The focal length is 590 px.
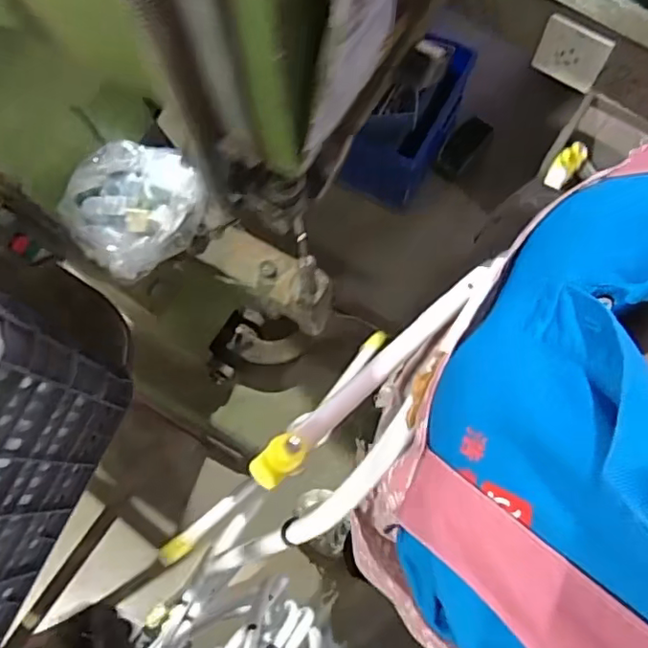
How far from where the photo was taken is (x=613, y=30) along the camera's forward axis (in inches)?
28.44

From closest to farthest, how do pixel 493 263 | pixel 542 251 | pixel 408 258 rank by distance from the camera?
pixel 542 251
pixel 493 263
pixel 408 258

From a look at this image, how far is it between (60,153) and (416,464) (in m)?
0.478

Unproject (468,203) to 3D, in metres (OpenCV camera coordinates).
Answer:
(0.433, -0.362, 1.739)

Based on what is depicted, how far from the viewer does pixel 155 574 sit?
1.443 m

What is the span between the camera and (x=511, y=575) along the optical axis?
218mm

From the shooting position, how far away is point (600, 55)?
741 mm

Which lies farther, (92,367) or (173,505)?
(173,505)

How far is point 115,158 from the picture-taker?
576mm

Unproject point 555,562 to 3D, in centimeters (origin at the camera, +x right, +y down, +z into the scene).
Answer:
(8.2, 8.4, 20.9)

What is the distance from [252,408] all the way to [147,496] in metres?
0.306

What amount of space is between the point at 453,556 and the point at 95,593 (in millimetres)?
1327

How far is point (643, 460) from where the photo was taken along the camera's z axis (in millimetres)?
173

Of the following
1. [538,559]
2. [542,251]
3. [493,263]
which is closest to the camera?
[538,559]

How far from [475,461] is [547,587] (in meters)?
0.055

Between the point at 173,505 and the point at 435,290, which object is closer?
the point at 173,505

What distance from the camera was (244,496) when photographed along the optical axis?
74.1 cm

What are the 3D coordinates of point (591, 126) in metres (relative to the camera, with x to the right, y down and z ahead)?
(0.741, -0.547, 1.599)

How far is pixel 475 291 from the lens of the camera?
1.547 ft

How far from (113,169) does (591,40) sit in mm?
607

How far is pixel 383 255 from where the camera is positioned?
5.416ft

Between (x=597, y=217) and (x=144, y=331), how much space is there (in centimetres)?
117.4

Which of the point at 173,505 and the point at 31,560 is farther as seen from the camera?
the point at 173,505
